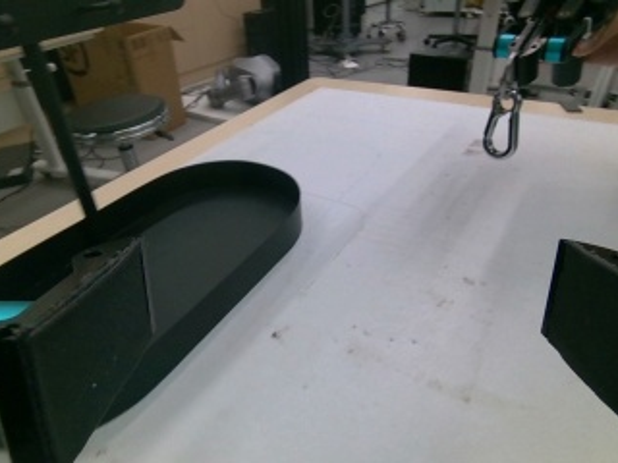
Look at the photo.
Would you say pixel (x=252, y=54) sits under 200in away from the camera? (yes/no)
Yes
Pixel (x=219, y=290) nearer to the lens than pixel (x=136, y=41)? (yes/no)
Yes
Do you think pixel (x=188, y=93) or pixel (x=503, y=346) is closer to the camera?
Pixel (x=503, y=346), by the look of it.
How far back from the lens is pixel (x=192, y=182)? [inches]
Estimated at 16.7in.
